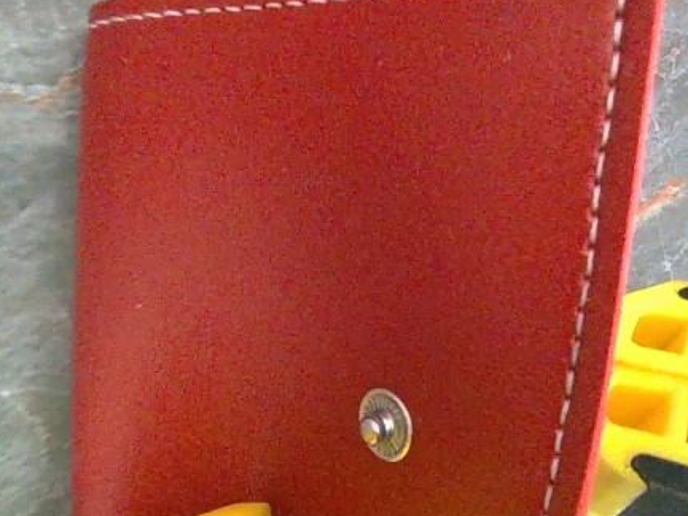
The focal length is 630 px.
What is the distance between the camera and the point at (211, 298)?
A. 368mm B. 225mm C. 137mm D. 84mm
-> D
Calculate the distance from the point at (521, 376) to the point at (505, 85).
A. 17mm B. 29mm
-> B
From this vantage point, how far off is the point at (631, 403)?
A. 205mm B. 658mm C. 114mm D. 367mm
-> C
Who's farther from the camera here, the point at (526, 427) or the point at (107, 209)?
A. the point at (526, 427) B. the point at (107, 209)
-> B
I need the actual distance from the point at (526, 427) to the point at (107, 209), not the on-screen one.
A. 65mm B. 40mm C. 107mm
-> A
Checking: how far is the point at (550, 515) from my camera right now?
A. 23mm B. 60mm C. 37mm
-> B
